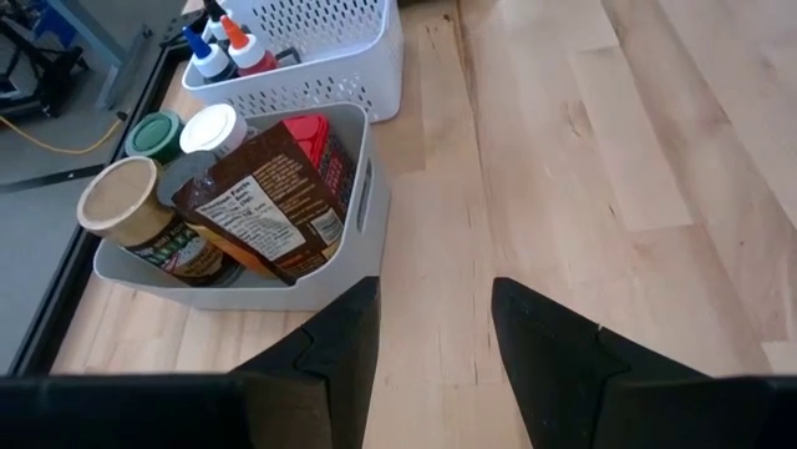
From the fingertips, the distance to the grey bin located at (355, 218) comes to 6.0 inches.
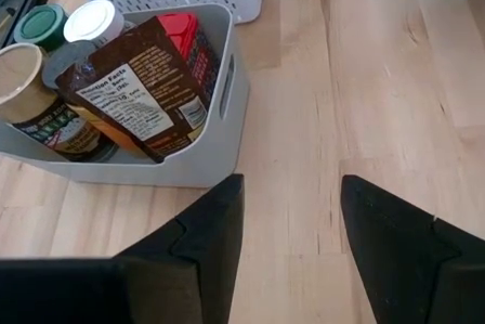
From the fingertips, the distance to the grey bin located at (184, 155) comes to 5.3 inches.
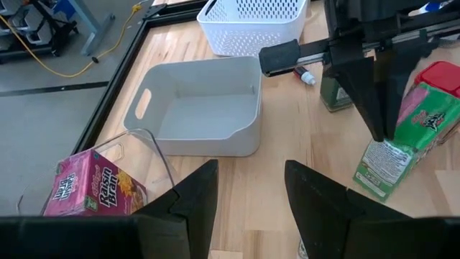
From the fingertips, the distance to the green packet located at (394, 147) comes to 6.1 inches.
